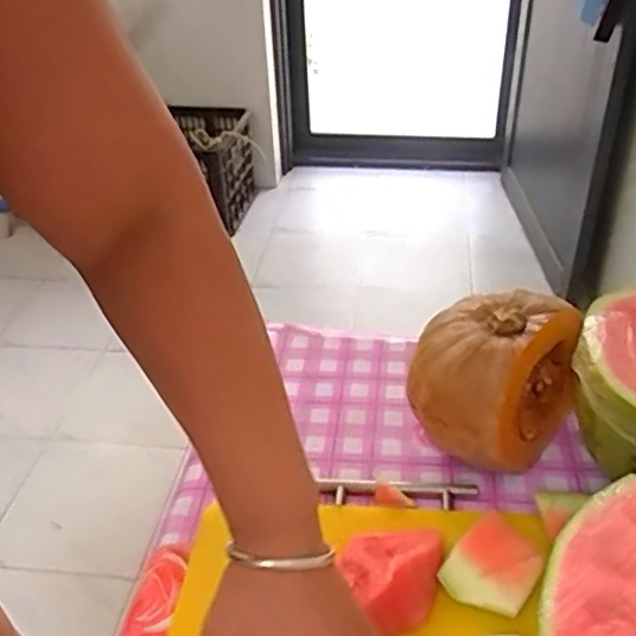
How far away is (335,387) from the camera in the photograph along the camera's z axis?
767mm

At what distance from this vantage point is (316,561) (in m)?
0.42

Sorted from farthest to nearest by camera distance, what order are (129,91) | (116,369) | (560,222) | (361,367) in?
(560,222)
(116,369)
(361,367)
(129,91)

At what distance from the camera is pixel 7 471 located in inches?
53.65

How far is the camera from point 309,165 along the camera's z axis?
2527mm

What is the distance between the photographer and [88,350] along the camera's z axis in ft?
5.54

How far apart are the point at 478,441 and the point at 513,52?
180.2cm

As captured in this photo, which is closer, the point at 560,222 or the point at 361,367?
the point at 361,367

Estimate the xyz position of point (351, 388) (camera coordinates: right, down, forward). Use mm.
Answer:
(37, 77, 762)

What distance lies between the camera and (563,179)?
1.79m

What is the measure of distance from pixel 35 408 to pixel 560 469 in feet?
3.91

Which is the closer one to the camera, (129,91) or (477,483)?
(129,91)

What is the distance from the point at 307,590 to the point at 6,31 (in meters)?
0.32

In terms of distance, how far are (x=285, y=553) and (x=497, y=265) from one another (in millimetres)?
1643

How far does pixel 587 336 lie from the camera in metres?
0.57

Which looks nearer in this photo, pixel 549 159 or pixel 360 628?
pixel 360 628

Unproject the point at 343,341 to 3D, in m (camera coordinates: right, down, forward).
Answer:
(0.030, 0.027, 0.824)

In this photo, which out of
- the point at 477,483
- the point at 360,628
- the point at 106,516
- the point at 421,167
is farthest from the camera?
the point at 421,167

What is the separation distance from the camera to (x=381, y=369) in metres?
0.78

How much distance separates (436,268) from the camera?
1980 mm

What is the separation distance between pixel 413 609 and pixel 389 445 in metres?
0.18

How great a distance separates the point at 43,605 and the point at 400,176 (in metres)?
1.69

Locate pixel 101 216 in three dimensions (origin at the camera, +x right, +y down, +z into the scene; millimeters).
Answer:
(-110, -52, 354)
